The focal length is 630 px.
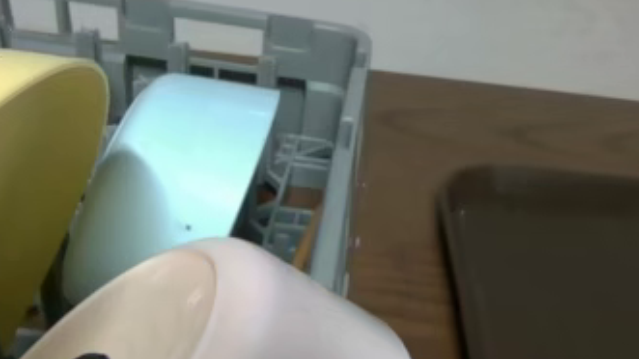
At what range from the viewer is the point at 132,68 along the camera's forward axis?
1.489ft

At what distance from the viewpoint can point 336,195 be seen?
0.253m

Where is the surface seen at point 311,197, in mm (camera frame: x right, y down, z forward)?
(-4, 12, 411)

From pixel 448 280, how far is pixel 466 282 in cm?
1.1

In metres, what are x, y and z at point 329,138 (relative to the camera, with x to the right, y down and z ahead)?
(0.008, -0.030, 0.450)

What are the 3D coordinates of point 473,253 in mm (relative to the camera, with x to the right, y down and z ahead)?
(96, 46, 383)

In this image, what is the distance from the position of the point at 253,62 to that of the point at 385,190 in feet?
0.424

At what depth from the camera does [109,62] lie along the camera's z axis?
44.6 centimetres

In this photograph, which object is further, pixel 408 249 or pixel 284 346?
pixel 408 249

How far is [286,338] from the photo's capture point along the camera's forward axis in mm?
124

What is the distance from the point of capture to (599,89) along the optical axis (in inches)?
23.98

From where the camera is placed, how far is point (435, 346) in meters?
0.320

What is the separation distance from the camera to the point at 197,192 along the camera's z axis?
0.215 m

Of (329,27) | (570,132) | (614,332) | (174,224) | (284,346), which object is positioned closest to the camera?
(284,346)

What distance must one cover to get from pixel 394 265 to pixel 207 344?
262 mm

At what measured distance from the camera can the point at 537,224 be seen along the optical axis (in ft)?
1.355

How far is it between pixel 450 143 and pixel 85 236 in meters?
0.347

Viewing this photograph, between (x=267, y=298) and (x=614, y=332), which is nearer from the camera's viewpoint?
(x=267, y=298)

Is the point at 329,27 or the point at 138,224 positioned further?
the point at 329,27

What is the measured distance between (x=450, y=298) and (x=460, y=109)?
252mm

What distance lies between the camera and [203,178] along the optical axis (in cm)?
21.8

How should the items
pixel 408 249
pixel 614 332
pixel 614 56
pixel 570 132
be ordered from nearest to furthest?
1. pixel 614 332
2. pixel 408 249
3. pixel 570 132
4. pixel 614 56

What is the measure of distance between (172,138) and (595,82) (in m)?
0.509
